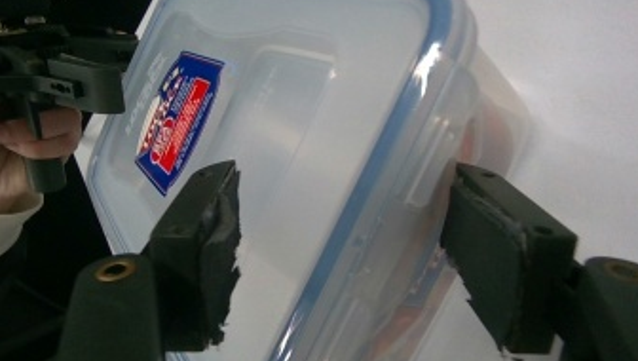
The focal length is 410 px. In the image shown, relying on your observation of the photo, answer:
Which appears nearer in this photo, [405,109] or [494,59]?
[405,109]

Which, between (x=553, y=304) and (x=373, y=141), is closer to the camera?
(x=553, y=304)

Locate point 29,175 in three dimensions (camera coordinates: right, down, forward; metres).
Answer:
(-0.197, -0.003, 0.274)

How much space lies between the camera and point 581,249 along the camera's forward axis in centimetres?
12.1

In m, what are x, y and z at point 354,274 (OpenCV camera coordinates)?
(0.008, 0.020, 0.091)

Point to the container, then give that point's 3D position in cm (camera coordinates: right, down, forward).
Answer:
(285,133), at (-0.9, -1.2, 11.0)

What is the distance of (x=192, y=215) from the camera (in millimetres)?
76

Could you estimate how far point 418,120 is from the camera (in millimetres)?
87

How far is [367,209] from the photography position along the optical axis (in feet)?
0.290

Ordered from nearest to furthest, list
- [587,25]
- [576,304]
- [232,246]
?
[576,304], [232,246], [587,25]

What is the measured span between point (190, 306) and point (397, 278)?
5.2 centimetres

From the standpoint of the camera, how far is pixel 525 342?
0.070m

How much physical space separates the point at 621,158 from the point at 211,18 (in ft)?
0.489

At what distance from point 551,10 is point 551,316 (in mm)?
122

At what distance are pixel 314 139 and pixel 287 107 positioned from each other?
0.016 meters

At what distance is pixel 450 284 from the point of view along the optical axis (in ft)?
0.459

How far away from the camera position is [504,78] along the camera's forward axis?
0.495ft

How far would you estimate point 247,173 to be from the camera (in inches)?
4.35
